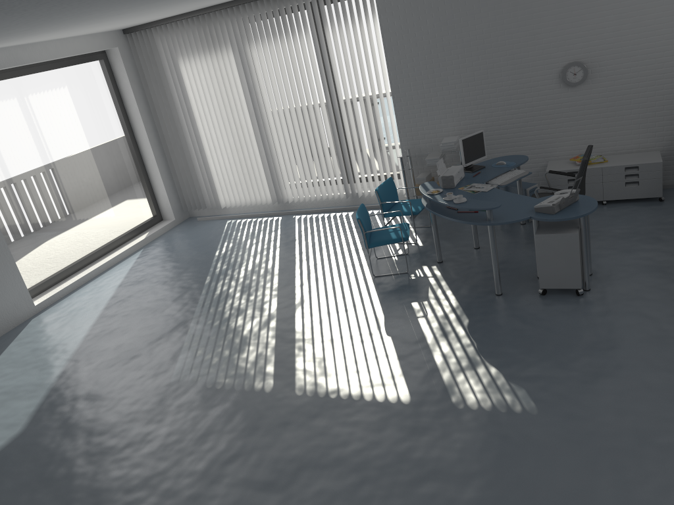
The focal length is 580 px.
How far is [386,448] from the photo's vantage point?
154 inches

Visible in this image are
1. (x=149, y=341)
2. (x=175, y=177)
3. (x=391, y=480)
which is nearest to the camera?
(x=391, y=480)

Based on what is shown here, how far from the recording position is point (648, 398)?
383cm

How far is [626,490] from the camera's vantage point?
3215mm

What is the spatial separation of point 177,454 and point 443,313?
8.51 ft

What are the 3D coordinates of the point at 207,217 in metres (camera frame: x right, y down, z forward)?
(-2.20, -0.59, 9.91)

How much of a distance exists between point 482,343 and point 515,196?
1631mm

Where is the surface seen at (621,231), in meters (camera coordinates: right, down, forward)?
(3.03, -0.23, 6.20)

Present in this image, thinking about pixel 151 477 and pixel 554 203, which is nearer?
pixel 151 477

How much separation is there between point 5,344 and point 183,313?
7.22 ft

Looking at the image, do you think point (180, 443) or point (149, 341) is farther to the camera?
point (149, 341)

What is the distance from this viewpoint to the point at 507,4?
22.5ft

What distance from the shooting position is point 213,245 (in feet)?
28.3

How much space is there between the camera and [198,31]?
858 centimetres

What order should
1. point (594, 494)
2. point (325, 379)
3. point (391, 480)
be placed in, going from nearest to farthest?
point (594, 494) < point (391, 480) < point (325, 379)

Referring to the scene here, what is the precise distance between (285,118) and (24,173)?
382cm

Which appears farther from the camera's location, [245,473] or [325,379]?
[325,379]

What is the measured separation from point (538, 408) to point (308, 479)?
1.62 meters

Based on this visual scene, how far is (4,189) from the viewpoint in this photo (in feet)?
24.9

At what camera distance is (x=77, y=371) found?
230 inches

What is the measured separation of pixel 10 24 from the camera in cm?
485

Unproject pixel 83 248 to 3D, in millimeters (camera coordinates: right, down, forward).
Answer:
(-3769, -54, 8669)

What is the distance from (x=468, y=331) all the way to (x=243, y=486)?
228cm
